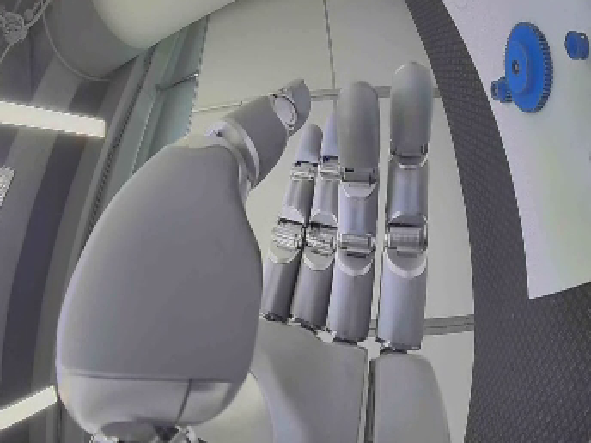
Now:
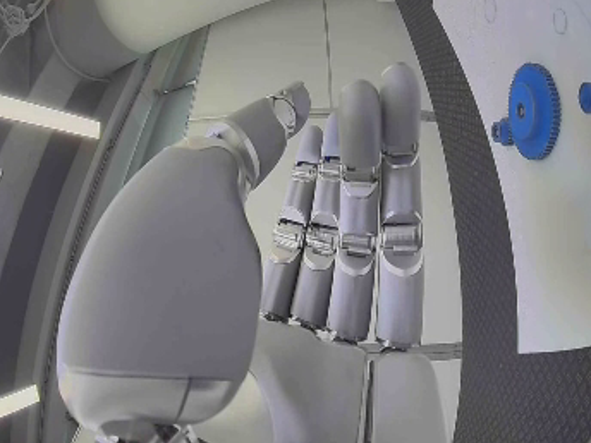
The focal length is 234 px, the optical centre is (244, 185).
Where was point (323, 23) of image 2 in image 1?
[323, 7]
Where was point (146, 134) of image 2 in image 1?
[151, 130]
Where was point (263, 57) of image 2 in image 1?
[264, 44]
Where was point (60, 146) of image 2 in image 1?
[66, 148]
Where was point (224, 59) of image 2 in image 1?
[224, 48]
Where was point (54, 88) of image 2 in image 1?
[56, 91]
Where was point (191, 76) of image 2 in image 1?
[192, 68]
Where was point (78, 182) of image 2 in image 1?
[85, 183]
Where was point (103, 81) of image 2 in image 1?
[105, 81]
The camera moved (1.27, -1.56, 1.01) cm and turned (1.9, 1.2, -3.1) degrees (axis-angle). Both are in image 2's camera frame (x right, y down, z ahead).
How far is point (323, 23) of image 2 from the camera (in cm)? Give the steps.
In image 1: (323, 7)
Lens distortion: too large to triangulate
Depth ≈ 128.4 cm
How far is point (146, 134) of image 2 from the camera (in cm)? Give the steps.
In image 1: (151, 130)
Lens distortion: too large to triangulate
Depth ≈ 202.9 cm
